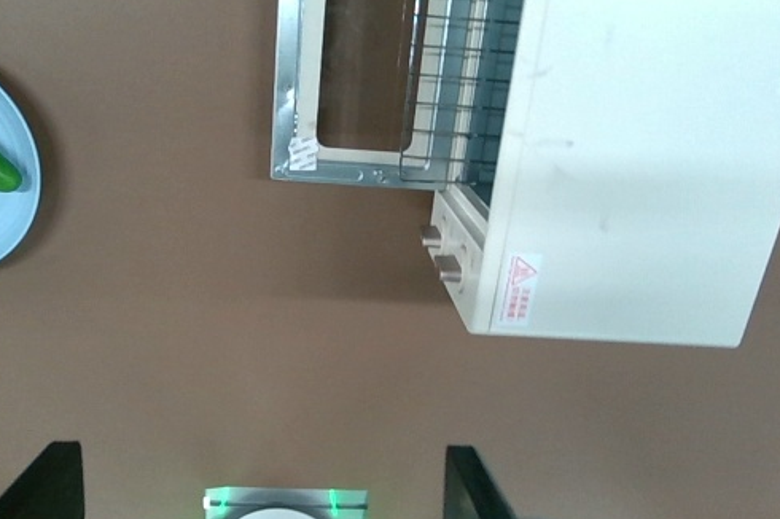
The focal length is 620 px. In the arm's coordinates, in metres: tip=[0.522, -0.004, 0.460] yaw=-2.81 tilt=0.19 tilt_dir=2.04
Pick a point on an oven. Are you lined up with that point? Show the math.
Oven: at (658, 91)
Where the gripper would land: (291, 146)
Gap right in the picture ≈ 0.233 m
Gap up in the picture ≈ 0.058 m
Picture right, in the arm's axes = (cos(yaw), sin(yaw)) = (cos(-2.81), sin(-2.81)) = (-0.946, -0.326)
Picture up, in the arm's axes = (-sin(yaw), cos(yaw)) = (0.326, -0.946)
Move = gap right × picture right + gap up × picture up = 0.233 × (-0.946, -0.326) + 0.058 × (0.326, -0.946) = (-0.202, -0.131) m
Goal = tip + move = (0.522, -0.004) + (-0.202, -0.131) = (0.320, -0.135) m
Distance to move = √((-0.202)² + (-0.131)²) = 0.241 m
Lined up (within 0.02 m)? 0.241 ≥ 0.02, so no
